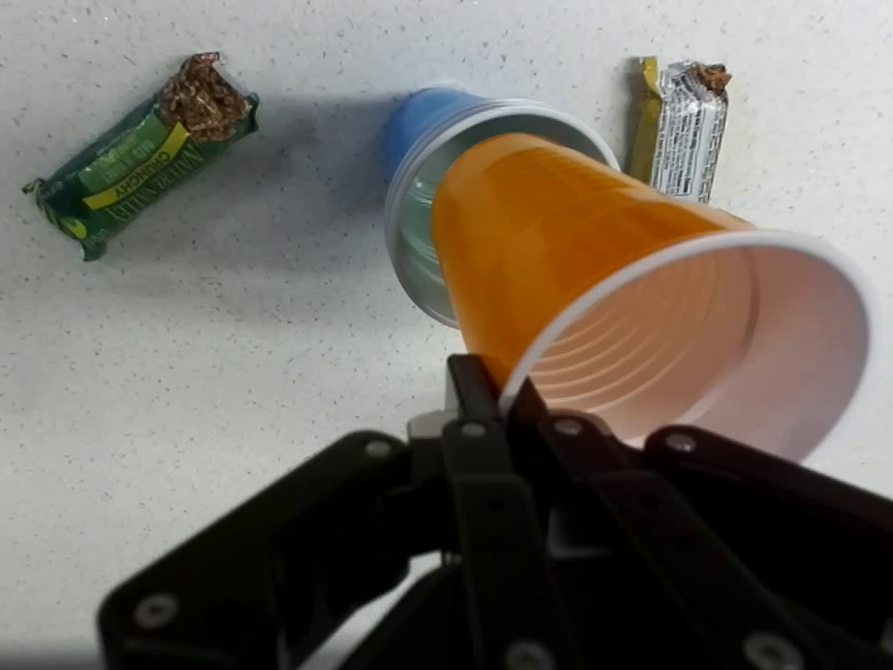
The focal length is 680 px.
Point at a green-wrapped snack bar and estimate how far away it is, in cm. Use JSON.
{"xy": [131, 181], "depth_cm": 34.4}
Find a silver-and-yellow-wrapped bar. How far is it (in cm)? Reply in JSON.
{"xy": [680, 131], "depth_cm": 35.6}
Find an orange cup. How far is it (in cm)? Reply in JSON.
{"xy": [531, 223], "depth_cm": 17.2}
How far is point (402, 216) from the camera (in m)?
0.26
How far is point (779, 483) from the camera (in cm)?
11.0
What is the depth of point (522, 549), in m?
0.09
